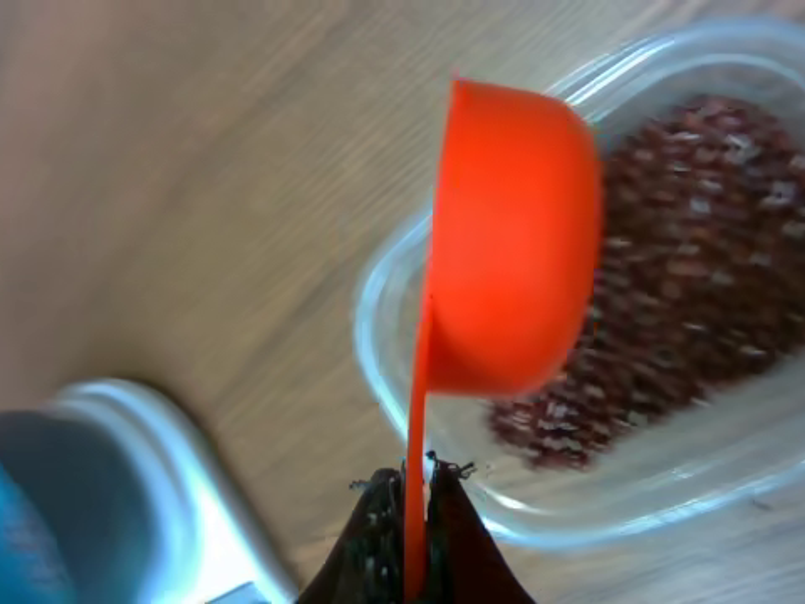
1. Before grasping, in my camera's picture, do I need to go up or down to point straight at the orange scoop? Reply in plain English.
In the camera picture, the jaws need to travel toward the orange scoop by going up.
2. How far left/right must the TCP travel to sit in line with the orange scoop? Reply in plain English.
In the left-right direction, the orange scoop is displaced from the claw by 17 millimeters to the right.
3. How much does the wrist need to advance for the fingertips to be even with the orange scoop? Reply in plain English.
The remaining forward travel before the fingers are even with the orange scoop is 27 millimeters.
